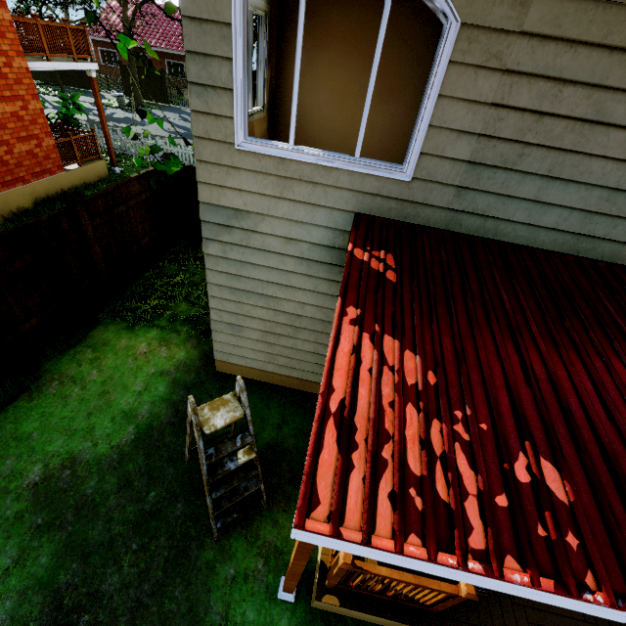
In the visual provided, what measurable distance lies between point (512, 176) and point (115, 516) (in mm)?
6280

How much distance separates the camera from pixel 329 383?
216 cm

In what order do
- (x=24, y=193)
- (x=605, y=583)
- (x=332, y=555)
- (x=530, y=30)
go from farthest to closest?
(x=24, y=193)
(x=332, y=555)
(x=530, y=30)
(x=605, y=583)

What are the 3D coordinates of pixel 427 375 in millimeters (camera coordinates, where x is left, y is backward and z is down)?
(-844, -2299, 456)

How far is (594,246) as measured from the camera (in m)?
3.54

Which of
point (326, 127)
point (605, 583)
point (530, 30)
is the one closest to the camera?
point (605, 583)

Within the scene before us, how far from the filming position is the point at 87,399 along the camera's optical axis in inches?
210

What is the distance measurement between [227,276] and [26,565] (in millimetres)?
4186

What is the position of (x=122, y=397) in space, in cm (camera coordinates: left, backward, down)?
(331, -545, 147)

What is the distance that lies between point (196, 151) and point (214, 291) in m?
2.01

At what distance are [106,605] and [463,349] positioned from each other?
4.69m

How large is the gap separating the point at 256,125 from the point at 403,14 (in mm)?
2789

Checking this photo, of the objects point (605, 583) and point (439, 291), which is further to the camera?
point (439, 291)

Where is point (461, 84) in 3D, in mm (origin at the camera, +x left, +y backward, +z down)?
(-1366, -2885, -2105)

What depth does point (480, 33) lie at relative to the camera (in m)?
2.67

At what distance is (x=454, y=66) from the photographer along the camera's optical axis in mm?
2820

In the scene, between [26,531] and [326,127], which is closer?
[26,531]

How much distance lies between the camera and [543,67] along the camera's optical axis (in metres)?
2.72

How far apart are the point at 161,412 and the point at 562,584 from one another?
5.39 metres

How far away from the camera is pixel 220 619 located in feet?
11.5

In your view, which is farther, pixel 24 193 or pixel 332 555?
pixel 24 193

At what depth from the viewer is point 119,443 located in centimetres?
485

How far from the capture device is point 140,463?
15.3ft
